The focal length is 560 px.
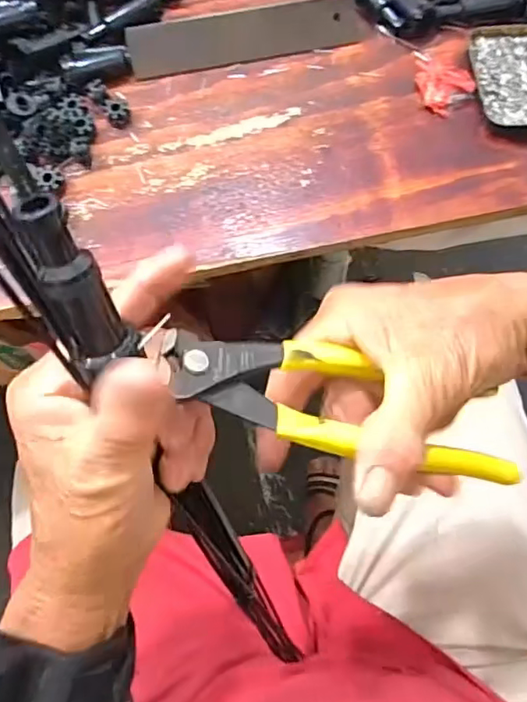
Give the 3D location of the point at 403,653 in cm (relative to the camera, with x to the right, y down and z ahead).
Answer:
(10.4, 22.2, 42.7)

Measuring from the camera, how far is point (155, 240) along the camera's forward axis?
1.233ft

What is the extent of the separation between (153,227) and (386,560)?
1.049ft

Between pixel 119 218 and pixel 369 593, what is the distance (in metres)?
0.35

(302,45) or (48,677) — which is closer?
(48,677)

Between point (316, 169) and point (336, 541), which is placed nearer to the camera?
point (316, 169)

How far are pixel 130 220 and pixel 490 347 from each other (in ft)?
0.85

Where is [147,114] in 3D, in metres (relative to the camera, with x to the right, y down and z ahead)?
(-0.087, -0.177, 0.409)

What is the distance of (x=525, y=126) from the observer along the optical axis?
38.7cm

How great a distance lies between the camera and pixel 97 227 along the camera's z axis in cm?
38.1

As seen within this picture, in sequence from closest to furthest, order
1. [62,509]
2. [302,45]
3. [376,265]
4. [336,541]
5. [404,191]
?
[62,509] → [404,191] → [302,45] → [336,541] → [376,265]

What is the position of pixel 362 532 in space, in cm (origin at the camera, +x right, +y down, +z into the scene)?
(8.6, 15.4, 48.8)

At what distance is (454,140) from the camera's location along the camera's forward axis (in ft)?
1.29

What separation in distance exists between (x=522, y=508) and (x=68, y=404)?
38.2cm

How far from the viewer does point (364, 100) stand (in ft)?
1.33

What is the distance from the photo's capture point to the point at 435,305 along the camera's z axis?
0.780 feet

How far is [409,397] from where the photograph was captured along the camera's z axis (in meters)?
0.22

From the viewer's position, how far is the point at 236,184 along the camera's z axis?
38.6 cm

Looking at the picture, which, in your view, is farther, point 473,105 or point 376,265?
point 376,265

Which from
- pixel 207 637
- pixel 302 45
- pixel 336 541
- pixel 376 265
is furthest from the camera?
pixel 376 265

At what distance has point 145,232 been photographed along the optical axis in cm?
37.8

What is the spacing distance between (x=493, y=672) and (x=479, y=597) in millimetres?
47

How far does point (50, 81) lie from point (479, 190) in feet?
1.05
